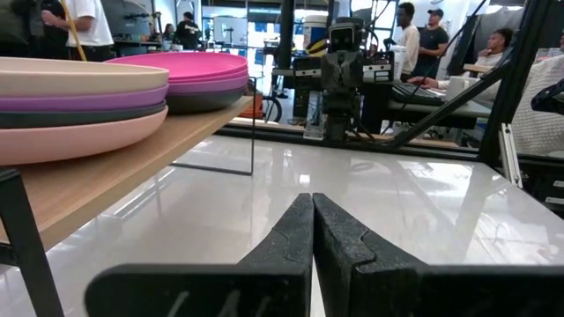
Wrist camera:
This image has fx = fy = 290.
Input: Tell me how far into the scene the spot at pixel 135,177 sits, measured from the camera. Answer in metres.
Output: Looks like 0.200 meters.
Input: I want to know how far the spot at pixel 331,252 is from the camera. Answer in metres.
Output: That's 0.073 meters.
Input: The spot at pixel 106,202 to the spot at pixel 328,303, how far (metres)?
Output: Somewhere around 0.153 meters.
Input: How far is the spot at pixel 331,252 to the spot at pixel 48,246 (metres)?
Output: About 0.145 meters apart.
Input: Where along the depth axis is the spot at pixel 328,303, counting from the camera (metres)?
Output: Looks like 0.081 meters.
